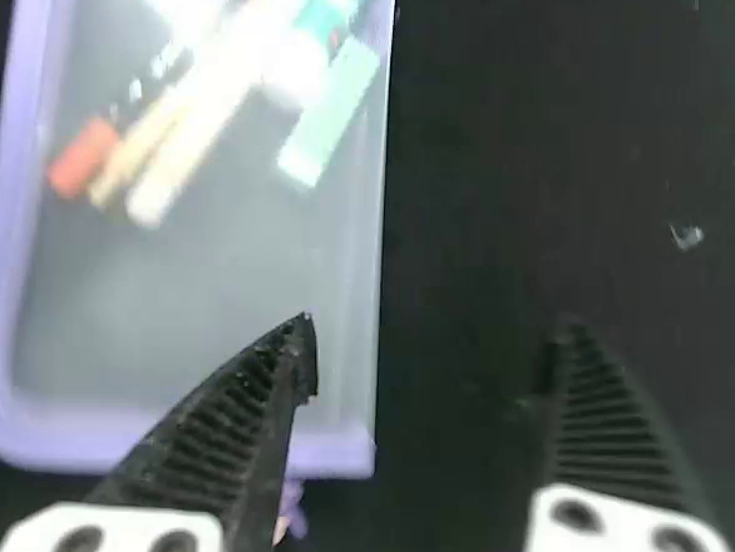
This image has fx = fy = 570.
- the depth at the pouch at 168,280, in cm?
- 20.4 centimeters
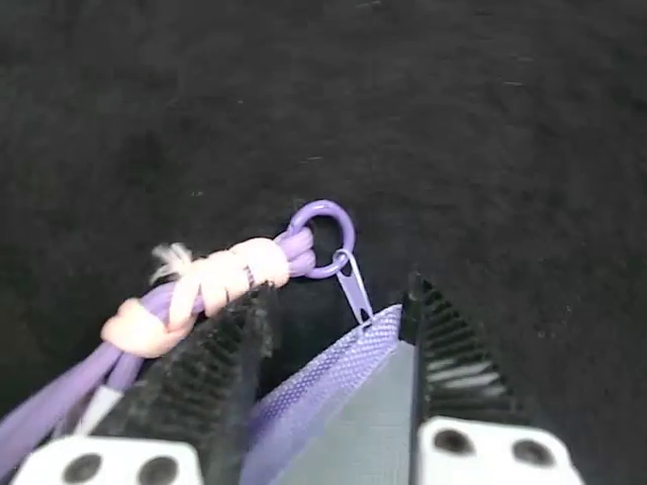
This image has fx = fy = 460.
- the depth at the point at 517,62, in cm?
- 17.1 centimeters
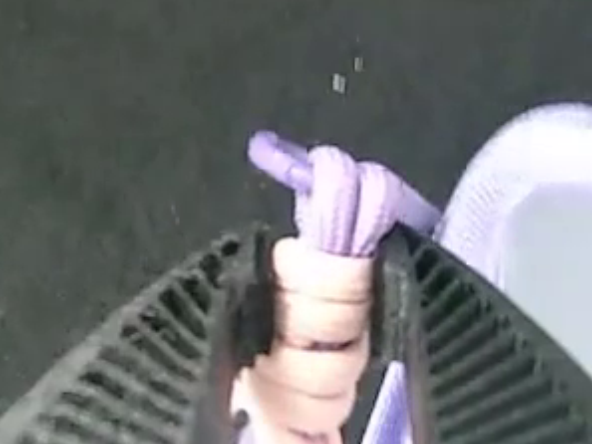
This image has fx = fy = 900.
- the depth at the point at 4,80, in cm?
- 30.8 centimeters
